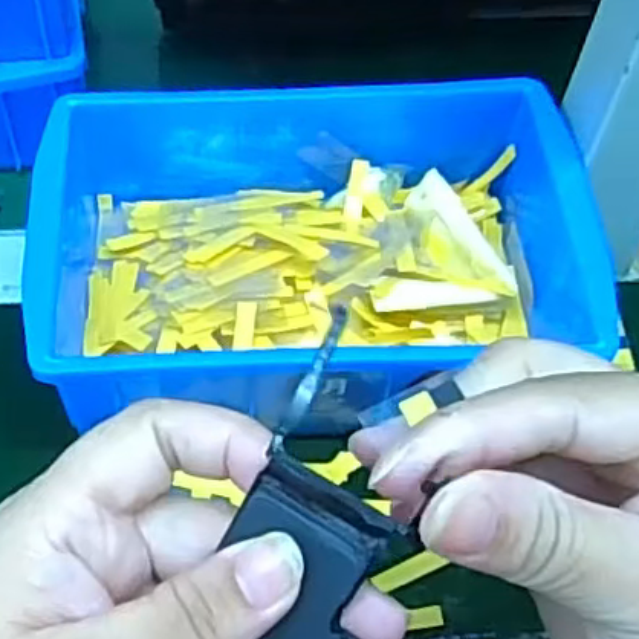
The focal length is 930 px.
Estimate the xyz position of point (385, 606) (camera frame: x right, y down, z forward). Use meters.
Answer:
(0.014, 0.062, 0.199)

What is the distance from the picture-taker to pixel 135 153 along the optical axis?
0.407 m

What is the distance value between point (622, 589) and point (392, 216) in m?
0.244

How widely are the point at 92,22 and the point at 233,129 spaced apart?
0.713ft

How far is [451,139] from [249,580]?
0.259 m

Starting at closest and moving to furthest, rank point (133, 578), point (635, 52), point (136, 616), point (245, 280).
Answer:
point (136, 616), point (133, 578), point (635, 52), point (245, 280)

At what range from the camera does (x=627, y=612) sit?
18.0 centimetres

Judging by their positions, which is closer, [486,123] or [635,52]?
[635,52]

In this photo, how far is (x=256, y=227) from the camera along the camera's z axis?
382 millimetres

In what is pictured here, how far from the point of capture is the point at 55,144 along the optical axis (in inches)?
14.02

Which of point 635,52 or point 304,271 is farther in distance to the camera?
point 304,271

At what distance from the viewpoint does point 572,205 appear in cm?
34.9

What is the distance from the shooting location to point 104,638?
17.2cm

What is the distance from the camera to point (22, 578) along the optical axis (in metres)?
0.178

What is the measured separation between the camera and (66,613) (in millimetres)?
180

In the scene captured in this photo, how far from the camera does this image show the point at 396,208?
410 millimetres

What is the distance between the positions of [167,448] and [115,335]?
0.166 metres

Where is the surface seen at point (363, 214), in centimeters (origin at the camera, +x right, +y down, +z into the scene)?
(1.8, -4.4, 40.5)

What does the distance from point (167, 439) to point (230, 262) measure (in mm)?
181

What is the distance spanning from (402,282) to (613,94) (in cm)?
9.9

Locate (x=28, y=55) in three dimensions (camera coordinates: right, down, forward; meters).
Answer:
(-0.120, -0.108, 0.381)

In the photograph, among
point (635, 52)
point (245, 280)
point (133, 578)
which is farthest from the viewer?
point (245, 280)

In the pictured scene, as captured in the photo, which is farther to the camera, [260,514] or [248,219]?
[248,219]
